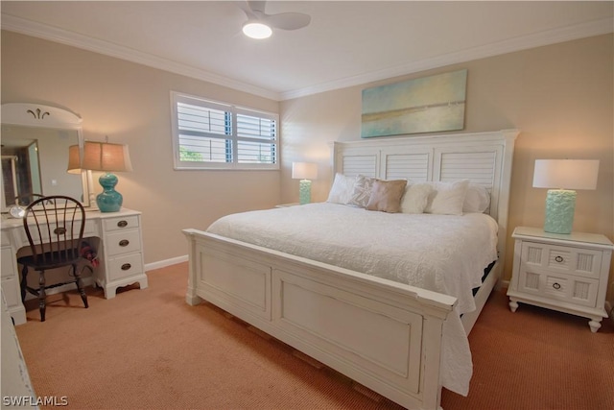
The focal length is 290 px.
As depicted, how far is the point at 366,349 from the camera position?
1.53m

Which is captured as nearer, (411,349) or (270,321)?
(411,349)

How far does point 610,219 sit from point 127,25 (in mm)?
4504

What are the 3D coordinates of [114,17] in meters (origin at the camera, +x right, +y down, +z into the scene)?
(-1.60, -1.55, 2.42)

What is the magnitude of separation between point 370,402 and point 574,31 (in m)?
3.35

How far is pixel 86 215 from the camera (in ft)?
8.73

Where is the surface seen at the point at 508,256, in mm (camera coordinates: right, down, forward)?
(2059, 528, 2977)

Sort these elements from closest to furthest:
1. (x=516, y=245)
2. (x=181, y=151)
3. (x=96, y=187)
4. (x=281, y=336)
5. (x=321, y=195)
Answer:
(x=281, y=336)
(x=516, y=245)
(x=96, y=187)
(x=181, y=151)
(x=321, y=195)

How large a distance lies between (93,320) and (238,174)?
250 centimetres

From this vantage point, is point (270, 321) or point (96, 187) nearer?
point (270, 321)

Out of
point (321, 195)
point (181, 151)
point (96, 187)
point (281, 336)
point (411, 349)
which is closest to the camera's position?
point (411, 349)

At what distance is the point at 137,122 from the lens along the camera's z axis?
10.6 ft

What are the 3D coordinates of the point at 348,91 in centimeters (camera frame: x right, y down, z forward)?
(57, -154, 397)

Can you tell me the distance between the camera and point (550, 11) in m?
2.29

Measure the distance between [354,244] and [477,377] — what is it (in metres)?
1.06

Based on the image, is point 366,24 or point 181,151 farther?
point 181,151

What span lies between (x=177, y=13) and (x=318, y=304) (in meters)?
2.48

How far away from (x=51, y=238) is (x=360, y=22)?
3161mm

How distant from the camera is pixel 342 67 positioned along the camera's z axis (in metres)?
3.54

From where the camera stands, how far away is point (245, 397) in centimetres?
156

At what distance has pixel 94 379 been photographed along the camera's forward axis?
1677mm

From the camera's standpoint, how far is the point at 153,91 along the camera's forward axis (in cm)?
332

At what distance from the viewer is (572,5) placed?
2.20m
